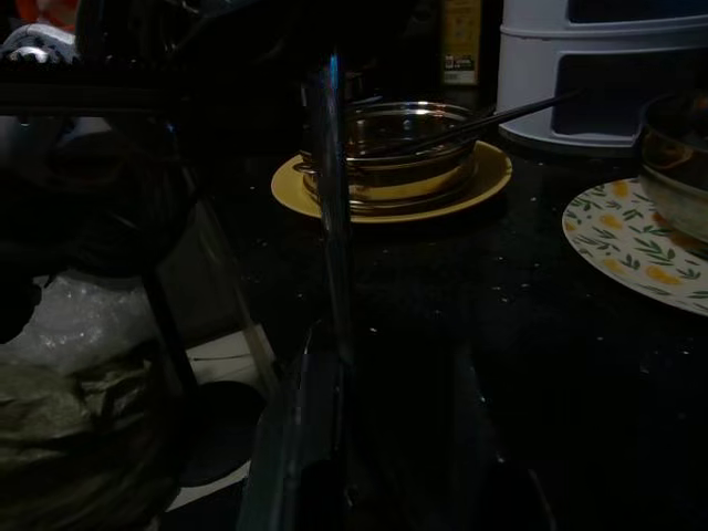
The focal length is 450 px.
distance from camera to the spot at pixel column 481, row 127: 34.6 cm
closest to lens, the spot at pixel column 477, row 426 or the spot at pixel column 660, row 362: the spot at pixel column 477, row 426
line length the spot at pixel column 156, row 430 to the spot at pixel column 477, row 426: 107.4 cm
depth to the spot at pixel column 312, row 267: 31.9 cm
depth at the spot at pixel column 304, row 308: 28.2 cm
